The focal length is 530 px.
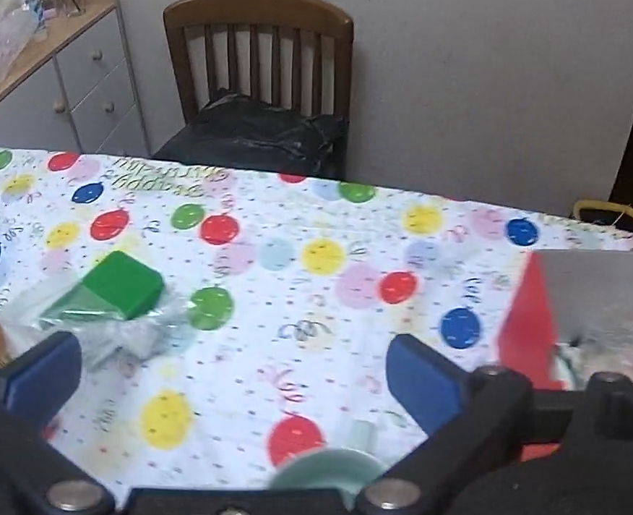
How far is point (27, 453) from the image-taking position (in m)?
0.060

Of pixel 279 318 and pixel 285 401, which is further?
pixel 279 318

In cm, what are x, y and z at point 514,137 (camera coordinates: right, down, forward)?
(50.3, -28.8, 126.0)

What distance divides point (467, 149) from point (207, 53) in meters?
0.686

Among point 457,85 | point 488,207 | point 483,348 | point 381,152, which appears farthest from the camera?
point 381,152

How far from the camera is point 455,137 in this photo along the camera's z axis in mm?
1290

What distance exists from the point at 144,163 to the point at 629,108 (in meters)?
1.153

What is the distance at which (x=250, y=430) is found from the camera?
1.301ft

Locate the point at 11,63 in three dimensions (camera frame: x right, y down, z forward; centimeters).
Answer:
(-55.6, -35.6, 83.2)

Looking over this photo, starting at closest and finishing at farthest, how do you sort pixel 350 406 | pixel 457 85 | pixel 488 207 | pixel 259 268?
pixel 350 406, pixel 259 268, pixel 488 207, pixel 457 85

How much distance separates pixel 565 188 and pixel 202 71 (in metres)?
0.994

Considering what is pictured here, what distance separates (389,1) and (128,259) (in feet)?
2.897

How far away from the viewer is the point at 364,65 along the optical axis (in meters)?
1.195

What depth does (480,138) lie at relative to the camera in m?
1.281

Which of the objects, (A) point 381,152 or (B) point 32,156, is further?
(A) point 381,152

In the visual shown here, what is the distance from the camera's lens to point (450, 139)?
129.6 cm

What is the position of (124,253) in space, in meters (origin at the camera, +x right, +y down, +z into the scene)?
(-0.182, -0.002, 0.490)

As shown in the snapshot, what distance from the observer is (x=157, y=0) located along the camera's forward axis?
113.0 centimetres

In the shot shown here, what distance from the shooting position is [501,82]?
45.97 inches

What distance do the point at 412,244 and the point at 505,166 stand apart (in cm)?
90.2

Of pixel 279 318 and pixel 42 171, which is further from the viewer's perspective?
pixel 42 171

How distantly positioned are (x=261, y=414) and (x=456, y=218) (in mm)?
299

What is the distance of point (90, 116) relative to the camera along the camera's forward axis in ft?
3.599
